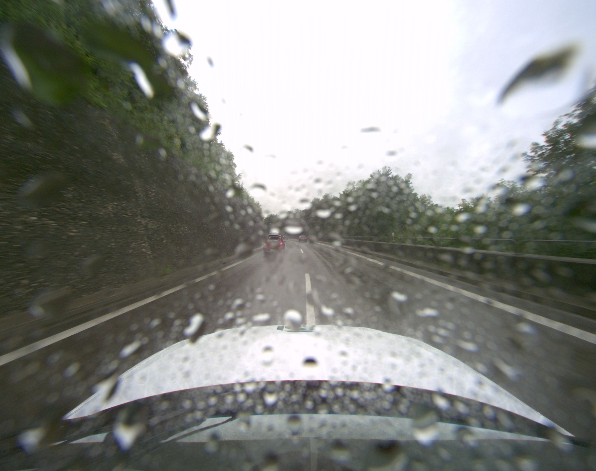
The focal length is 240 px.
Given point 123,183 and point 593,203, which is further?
point 593,203

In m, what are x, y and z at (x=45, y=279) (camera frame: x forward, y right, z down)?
(5.07, -5.43, 0.92)

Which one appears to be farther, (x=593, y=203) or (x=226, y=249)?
(x=226, y=249)

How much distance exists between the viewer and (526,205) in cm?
1441

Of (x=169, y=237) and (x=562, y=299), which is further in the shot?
(x=169, y=237)

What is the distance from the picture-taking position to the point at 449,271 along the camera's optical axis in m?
8.49

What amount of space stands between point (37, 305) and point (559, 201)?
17.2 metres

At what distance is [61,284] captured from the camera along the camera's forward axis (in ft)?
17.7

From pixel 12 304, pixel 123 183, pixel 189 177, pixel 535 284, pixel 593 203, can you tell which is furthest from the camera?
pixel 189 177

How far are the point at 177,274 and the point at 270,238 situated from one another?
1010 cm

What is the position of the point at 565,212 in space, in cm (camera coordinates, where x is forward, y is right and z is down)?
(1046, 1132, -95)

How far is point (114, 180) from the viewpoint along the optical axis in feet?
26.6

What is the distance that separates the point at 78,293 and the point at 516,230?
69.1 feet

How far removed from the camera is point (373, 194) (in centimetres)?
3741

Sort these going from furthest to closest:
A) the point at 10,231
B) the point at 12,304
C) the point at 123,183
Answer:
the point at 123,183, the point at 10,231, the point at 12,304

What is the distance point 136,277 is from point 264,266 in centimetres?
1145

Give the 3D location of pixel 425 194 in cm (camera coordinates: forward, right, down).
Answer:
(3226, 1682, -536)

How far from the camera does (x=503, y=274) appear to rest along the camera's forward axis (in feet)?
22.8

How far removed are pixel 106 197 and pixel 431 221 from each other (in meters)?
25.6

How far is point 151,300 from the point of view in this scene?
5803mm

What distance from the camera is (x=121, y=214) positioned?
794 cm

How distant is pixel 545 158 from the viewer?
1041 cm

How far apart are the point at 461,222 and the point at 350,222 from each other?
24.3 meters
